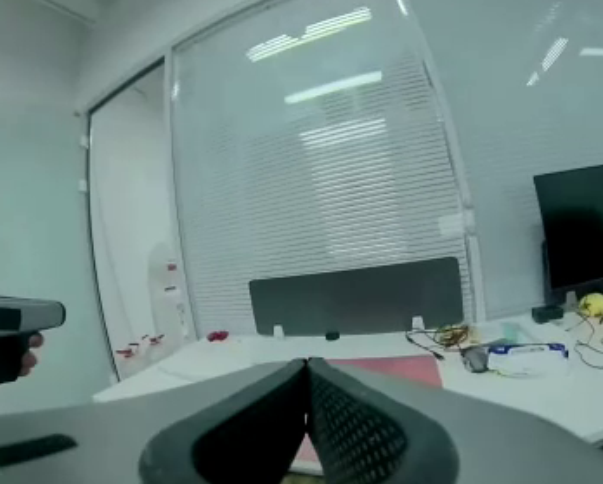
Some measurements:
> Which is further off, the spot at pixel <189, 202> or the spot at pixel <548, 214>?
the spot at pixel <189, 202>
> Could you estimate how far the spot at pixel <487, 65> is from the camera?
about 72.9 cm
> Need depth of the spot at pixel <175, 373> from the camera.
about 78.9 cm
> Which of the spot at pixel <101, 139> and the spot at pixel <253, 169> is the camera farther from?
the spot at pixel <101, 139>
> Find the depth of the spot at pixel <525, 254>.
about 73.5 cm
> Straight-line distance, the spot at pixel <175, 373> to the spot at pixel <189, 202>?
about 76.2 cm
